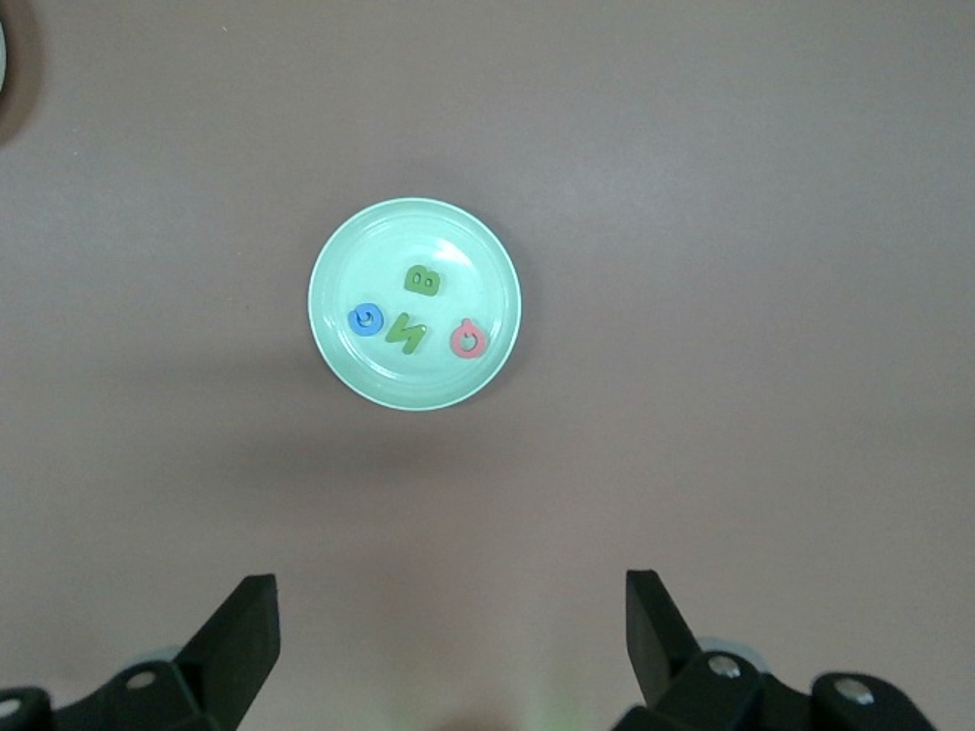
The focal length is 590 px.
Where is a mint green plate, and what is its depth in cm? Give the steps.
Location: (415, 296)
Edge pixels: (415, 198), (415, 410)
Size in the image = 410 − 198 = 212 px
True size ≈ 19.8 cm
Distance from the camera = focal length × true size / size in the image = 590 × 19.8 / 212 = 55.1 cm
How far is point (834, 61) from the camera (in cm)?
53.2
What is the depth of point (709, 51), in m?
0.532
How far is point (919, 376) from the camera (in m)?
0.582
